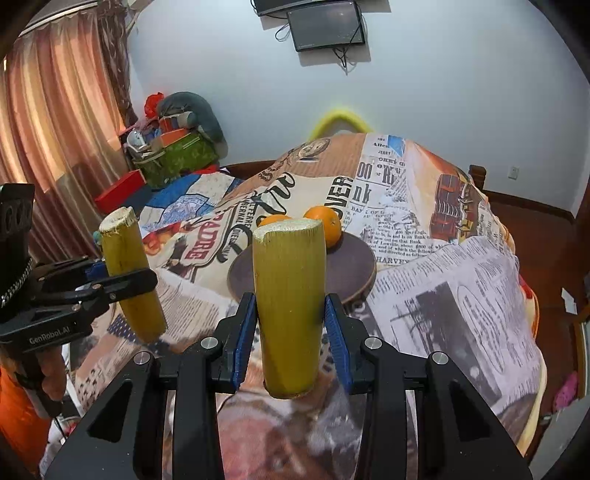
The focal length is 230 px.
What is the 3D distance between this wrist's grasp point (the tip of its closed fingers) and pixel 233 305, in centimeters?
17.4

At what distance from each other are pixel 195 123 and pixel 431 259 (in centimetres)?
168.4

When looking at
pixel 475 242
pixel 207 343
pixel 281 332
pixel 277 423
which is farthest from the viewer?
pixel 475 242

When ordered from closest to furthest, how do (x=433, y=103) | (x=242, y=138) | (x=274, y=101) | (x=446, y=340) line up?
(x=446, y=340) → (x=433, y=103) → (x=274, y=101) → (x=242, y=138)

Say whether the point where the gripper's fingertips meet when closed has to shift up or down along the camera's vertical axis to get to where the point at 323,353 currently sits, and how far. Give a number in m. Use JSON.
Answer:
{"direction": "down", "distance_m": 0.072}

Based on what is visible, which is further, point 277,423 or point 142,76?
point 142,76

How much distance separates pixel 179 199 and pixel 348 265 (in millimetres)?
897

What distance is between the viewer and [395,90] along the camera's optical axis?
96.6cm

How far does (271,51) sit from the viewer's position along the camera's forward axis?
3.343 ft

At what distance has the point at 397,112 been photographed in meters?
1.057

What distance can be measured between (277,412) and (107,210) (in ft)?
3.718

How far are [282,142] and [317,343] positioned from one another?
61.30 inches

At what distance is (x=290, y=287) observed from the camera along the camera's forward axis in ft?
0.335

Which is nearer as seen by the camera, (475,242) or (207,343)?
(207,343)

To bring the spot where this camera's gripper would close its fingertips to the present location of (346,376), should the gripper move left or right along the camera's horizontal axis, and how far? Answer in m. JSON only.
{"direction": "right", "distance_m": 0.019}

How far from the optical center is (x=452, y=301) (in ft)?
0.714

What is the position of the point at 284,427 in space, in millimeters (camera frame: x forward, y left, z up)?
(157, 4, -164)

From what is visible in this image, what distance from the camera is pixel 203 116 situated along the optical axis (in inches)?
53.83

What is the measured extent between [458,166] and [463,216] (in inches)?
46.23

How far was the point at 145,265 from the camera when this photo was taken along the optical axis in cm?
15.3

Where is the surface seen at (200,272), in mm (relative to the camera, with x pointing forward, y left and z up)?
(328, 134, -41)

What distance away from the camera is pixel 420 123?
3.407 ft

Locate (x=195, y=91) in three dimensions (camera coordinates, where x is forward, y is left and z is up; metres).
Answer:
(1.348, 0.712, 1.174)

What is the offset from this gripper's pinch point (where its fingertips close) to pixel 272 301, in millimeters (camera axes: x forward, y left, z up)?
(-25, 8, 11)

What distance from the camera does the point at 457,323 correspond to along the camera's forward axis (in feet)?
0.650

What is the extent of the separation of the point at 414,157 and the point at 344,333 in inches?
21.46

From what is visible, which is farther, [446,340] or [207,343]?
[446,340]
